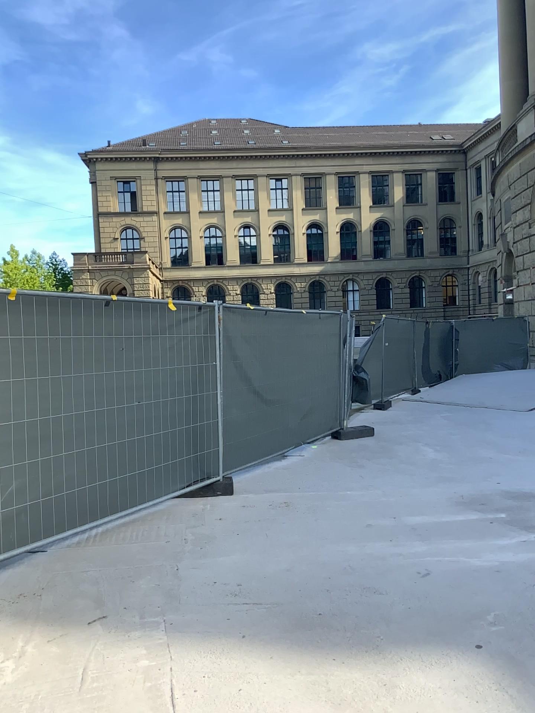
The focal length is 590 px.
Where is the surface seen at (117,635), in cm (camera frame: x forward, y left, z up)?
(318, 80, -154)

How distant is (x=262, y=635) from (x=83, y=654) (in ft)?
3.01

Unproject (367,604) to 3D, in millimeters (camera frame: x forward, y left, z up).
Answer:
(3500, -600, -1512)

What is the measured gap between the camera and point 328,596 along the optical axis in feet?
11.9

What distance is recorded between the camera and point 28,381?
177 inches

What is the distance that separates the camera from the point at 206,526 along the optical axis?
16.1 feet

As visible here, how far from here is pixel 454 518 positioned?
497cm

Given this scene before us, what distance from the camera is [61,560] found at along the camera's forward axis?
4219 mm

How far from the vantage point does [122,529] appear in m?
4.86

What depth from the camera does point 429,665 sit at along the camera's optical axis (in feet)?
9.39

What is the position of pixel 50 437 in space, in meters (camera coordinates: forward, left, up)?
(4.59, 1.68, -0.69)

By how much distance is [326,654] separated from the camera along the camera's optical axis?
297 cm

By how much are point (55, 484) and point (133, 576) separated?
1.07 meters

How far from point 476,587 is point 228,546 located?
1.78 metres

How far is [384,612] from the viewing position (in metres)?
3.39
